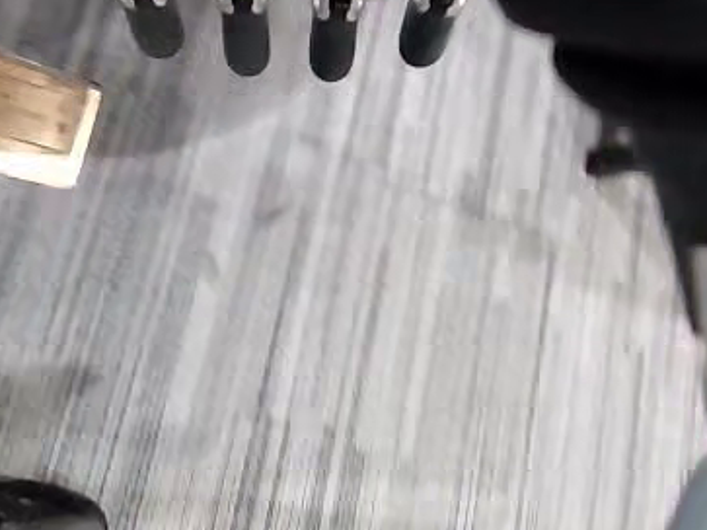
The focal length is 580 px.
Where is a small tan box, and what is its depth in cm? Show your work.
Position in the image: (22, 117)
Edges: (7, 176), (40, 66)
Size in the image = sqrt((40 - 7)^2 + (176 - 66)^2) = 115 px
True size: about 11.6 cm
Distance = focal length * true size / size in the image = 580 * 11.6 / 115 = 58.5 cm
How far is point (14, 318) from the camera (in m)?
0.565
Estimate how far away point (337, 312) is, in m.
0.704
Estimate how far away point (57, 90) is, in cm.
60.0
